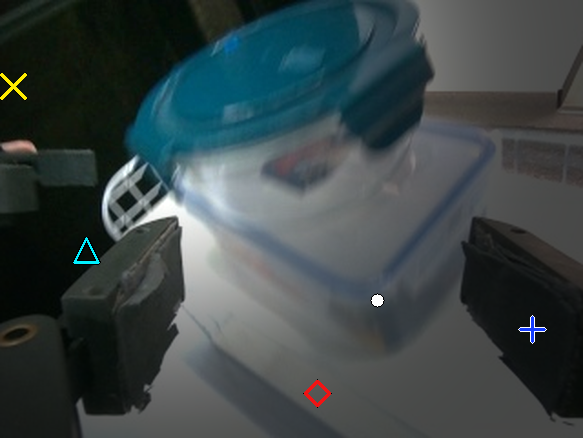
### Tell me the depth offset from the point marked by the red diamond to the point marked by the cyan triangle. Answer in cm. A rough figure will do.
85

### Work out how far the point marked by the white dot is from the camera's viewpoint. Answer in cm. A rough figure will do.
17

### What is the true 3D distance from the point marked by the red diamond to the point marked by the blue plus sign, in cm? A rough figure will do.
37

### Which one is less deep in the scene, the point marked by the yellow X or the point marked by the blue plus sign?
point marked by the blue plus sign

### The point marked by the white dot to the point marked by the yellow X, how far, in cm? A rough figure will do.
115

